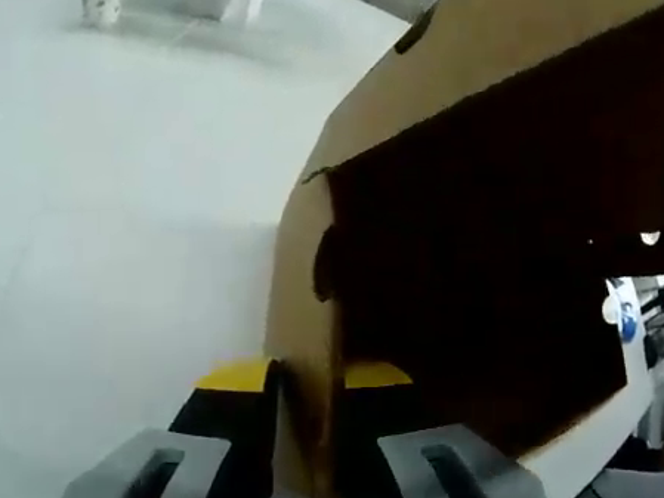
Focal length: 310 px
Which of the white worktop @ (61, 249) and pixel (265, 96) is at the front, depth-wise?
The white worktop @ (61, 249)
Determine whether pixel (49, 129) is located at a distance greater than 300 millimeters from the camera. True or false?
False
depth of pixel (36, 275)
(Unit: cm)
11.9 centimeters
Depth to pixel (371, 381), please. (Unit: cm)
8.8 centimeters
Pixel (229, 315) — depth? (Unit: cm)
16.5 centimeters
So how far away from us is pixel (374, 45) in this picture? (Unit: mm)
503 millimeters
